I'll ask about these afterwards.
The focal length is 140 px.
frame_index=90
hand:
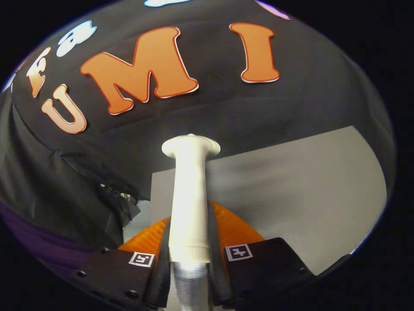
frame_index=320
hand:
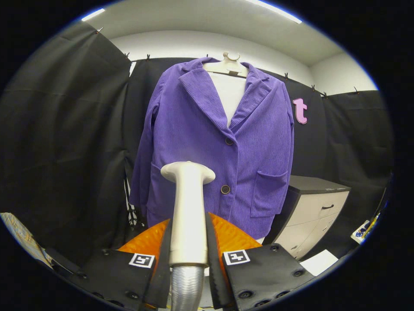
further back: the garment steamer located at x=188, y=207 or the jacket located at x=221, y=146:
jacket
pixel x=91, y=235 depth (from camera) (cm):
56.3
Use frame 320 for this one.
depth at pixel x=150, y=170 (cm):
35.3
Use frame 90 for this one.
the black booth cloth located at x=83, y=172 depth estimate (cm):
74.0
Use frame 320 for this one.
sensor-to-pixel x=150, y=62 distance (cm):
101.9
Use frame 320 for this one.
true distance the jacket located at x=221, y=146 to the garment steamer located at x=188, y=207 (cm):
23.7
